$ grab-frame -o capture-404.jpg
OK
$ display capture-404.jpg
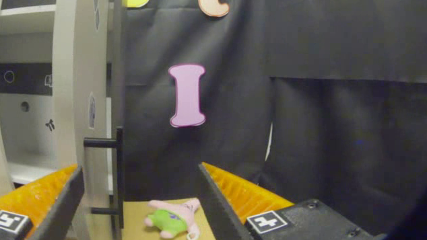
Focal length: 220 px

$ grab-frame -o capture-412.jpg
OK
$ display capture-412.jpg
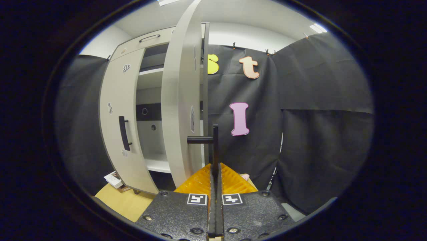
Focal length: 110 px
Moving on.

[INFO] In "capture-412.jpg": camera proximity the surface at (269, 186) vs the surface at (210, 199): the surface at (210, 199)
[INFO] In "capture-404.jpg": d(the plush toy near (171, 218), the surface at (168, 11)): 0.60 m
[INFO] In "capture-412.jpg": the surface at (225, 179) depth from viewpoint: 0.10 m
